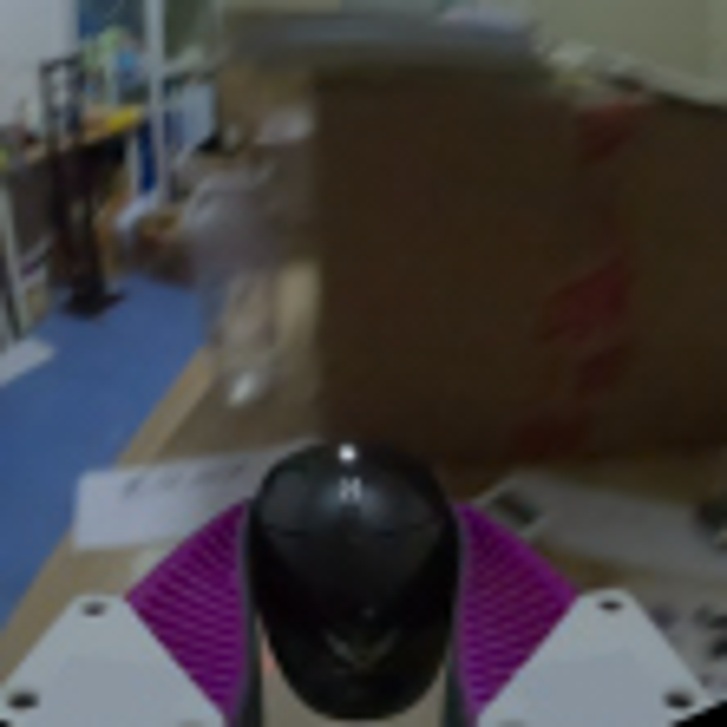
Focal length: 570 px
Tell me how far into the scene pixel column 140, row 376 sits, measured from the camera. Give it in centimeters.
195.8
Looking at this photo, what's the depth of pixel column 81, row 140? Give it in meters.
2.234
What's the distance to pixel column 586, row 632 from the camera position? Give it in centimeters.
9.2
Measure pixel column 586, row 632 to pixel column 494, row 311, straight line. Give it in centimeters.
34.0
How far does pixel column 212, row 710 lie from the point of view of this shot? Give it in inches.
2.9
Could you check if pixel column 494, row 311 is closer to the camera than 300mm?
no
